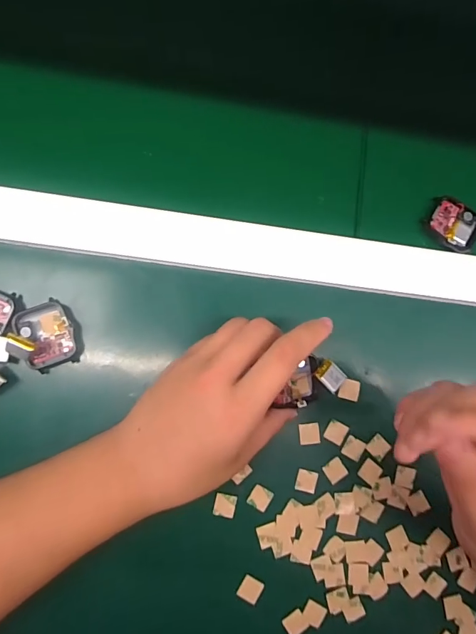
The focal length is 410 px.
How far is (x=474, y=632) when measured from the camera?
31.8cm

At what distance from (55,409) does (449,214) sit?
13.53 inches

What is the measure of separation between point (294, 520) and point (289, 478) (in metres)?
0.031

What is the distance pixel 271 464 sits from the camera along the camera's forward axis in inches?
12.27

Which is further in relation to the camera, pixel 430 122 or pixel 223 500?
pixel 430 122

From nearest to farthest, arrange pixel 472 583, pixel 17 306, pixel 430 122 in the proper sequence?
pixel 17 306, pixel 472 583, pixel 430 122

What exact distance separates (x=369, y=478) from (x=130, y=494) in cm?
18.4

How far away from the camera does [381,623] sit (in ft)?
1.021

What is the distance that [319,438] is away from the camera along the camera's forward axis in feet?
1.037

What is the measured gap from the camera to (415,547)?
318 mm

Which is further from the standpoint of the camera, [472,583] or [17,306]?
[472,583]

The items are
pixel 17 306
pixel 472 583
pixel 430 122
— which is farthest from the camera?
pixel 430 122

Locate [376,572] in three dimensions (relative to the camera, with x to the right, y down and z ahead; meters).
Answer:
(0.106, 0.195, 0.313)

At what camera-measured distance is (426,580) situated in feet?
1.042

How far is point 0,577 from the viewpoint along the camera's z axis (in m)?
0.233

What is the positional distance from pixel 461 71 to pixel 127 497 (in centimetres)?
98.5

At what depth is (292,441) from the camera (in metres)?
0.314

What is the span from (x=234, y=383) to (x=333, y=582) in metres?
0.189

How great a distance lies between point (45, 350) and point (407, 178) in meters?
0.333

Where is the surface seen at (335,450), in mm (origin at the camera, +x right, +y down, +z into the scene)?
(76, 103, 318)

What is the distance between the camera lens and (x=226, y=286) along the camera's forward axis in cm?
63.9

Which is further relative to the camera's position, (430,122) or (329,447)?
(430,122)

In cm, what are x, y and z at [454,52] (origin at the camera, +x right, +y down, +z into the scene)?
(43.2, -52.8, 81.9)
